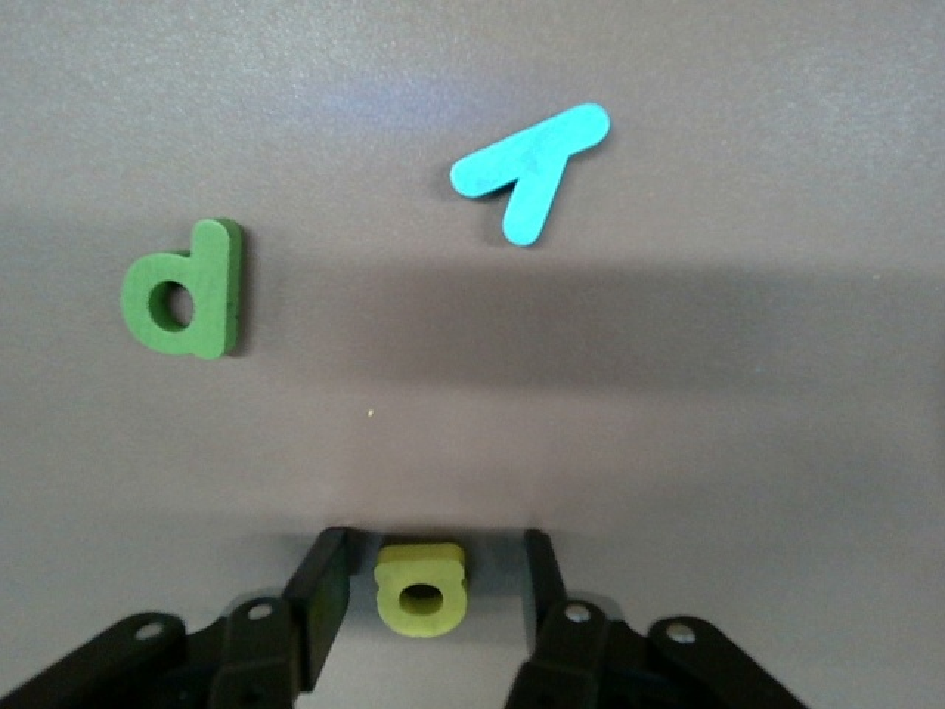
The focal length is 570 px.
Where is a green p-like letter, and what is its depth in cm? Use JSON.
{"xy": [186, 290], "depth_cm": 13.6}
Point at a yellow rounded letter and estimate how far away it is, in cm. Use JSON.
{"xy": [421, 588], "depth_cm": 15.8}
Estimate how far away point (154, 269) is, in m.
0.128
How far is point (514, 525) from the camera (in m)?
0.154
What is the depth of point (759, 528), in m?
0.154
